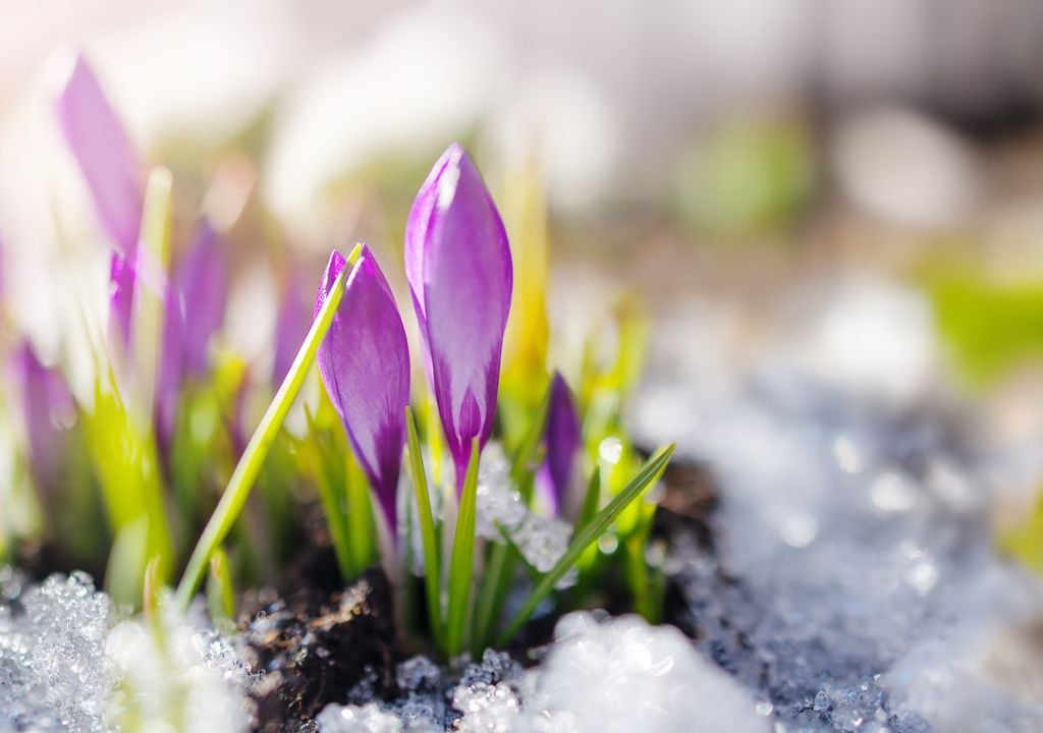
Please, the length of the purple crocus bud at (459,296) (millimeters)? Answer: roughly 35 millimeters
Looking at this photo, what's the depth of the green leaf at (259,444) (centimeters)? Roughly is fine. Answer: roughly 16 centimeters
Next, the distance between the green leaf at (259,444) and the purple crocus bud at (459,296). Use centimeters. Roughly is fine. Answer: roughly 3 centimeters
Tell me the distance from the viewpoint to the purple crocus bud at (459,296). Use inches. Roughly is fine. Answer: roughly 6 inches
